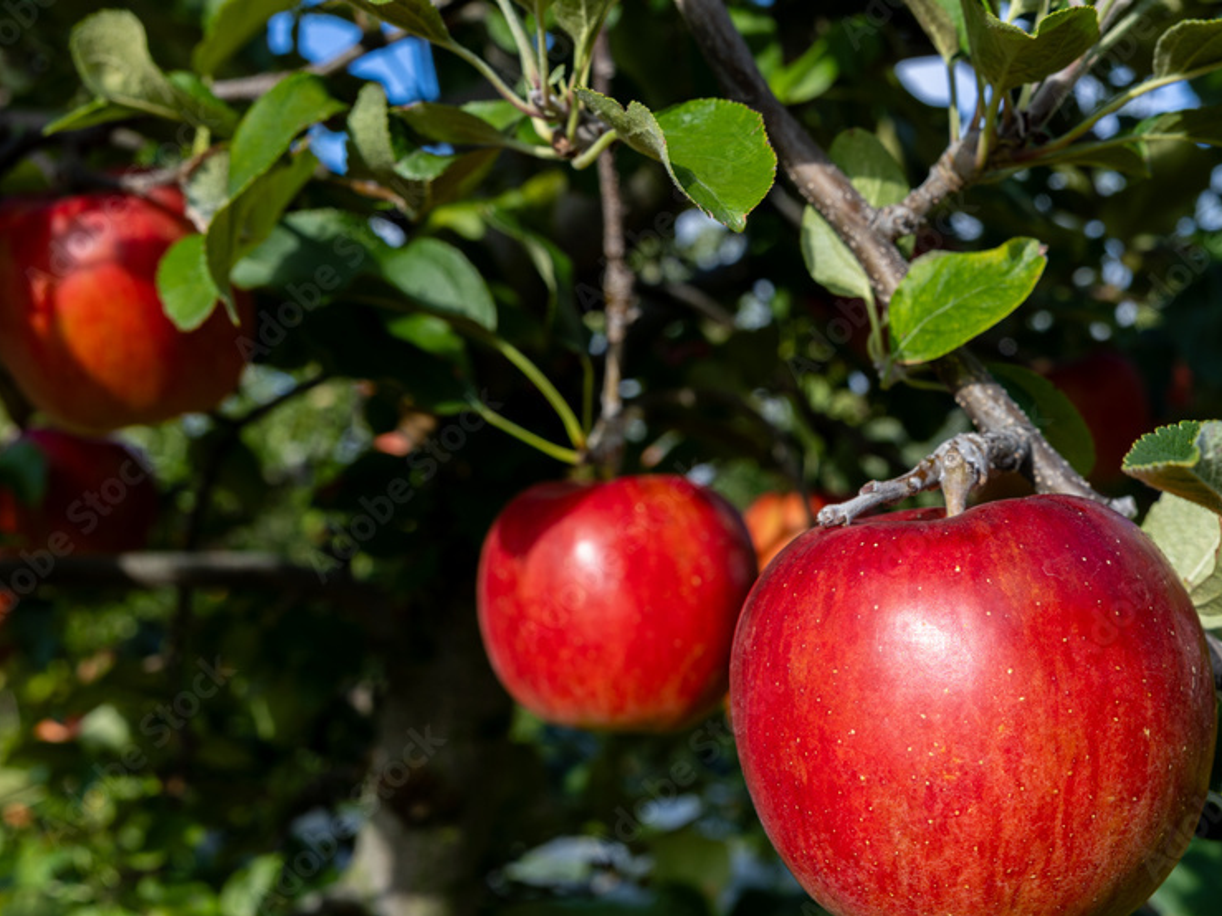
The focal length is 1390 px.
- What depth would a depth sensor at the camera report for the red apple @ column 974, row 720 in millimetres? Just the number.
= 250
